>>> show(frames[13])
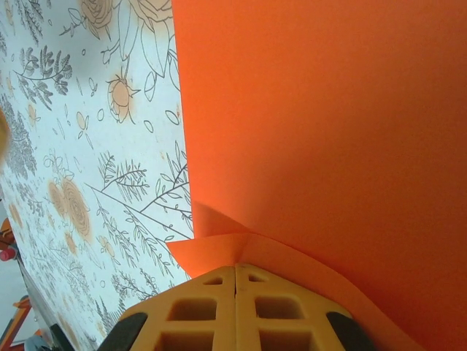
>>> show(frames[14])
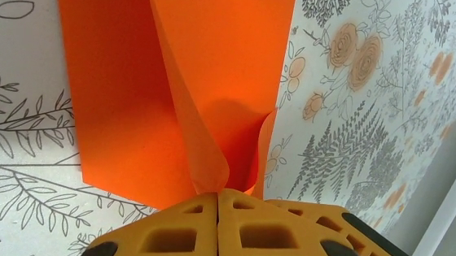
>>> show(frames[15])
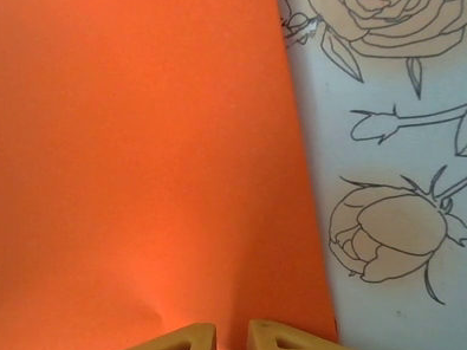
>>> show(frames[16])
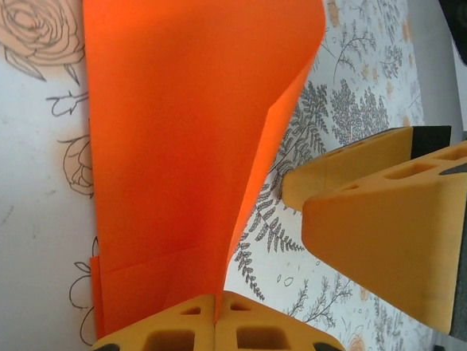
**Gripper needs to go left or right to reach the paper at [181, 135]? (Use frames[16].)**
Left

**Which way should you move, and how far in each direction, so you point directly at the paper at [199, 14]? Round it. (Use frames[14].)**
1 cm left, 5 cm up

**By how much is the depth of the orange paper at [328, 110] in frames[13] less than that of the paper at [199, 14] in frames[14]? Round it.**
5 cm

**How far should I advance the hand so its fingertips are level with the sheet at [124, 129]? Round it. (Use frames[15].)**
Approximately 3 cm

